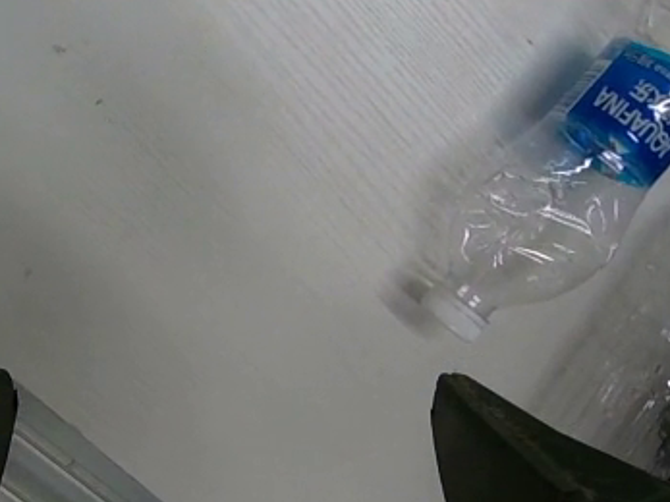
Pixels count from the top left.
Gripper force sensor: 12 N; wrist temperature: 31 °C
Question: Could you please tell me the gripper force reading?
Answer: 12 N

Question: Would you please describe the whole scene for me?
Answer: A clear bottle with a blue Aquafina label and a white cap lies on a pale, faintly grained surface. Dark gripper fingers show along the bottom and left edges, with a grey ridged object in the lower left corner. Another clear, shiny object is partly visible at the right edge.

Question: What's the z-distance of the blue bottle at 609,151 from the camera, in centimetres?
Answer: 32.0cm.

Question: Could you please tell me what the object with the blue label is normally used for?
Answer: Holding drinking water

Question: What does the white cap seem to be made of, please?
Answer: Plastic

